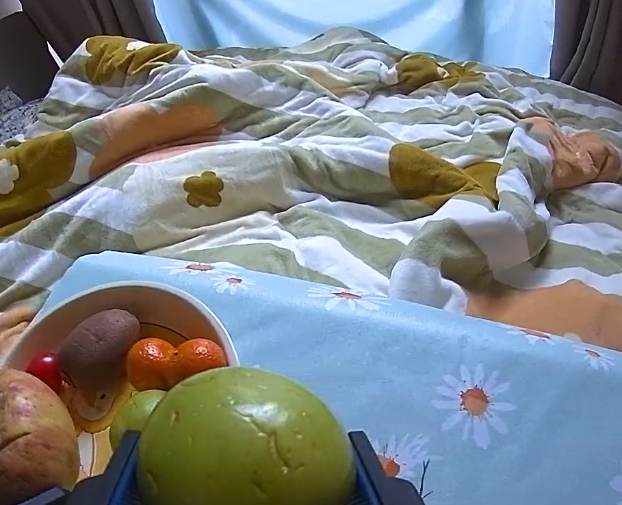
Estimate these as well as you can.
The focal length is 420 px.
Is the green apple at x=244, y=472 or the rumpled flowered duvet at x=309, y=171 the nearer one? Comparing the green apple at x=244, y=472 with the rumpled flowered duvet at x=309, y=171, the nearer to the camera is the green apple.
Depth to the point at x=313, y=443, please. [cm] The distance between the lens and the point at x=313, y=443 is 8.3 cm.
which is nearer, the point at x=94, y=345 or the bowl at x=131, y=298 The point at x=94, y=345 and the bowl at x=131, y=298 differ in depth, and the closer of them is the point at x=94, y=345.
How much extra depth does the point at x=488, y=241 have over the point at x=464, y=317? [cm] The distance from the camera to the point at x=488, y=241 exceeds that to the point at x=464, y=317 by 19.0 cm.
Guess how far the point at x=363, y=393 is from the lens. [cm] The z-distance from the camera to the point at x=363, y=393 is 25.1 cm.
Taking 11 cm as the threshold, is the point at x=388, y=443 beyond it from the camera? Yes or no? Yes.
